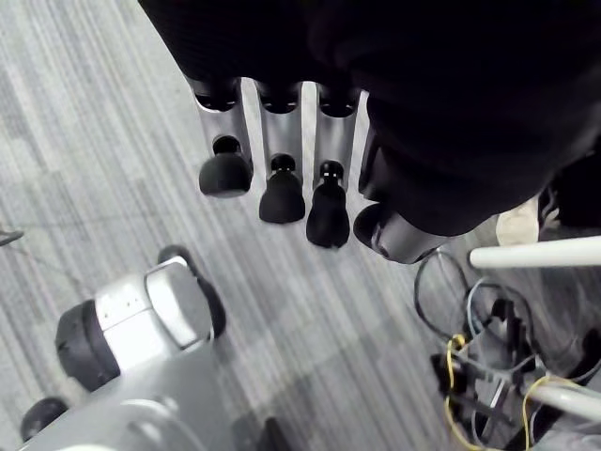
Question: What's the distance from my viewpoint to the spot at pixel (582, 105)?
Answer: 4.4 cm

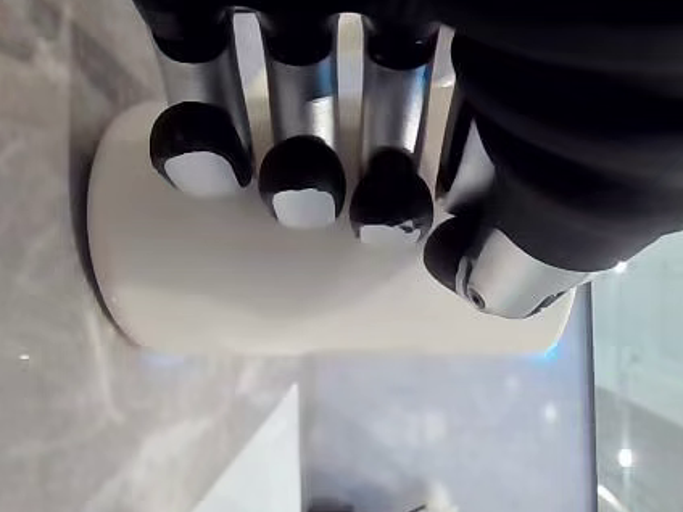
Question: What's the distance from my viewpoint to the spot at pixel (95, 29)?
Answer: 10.7 cm

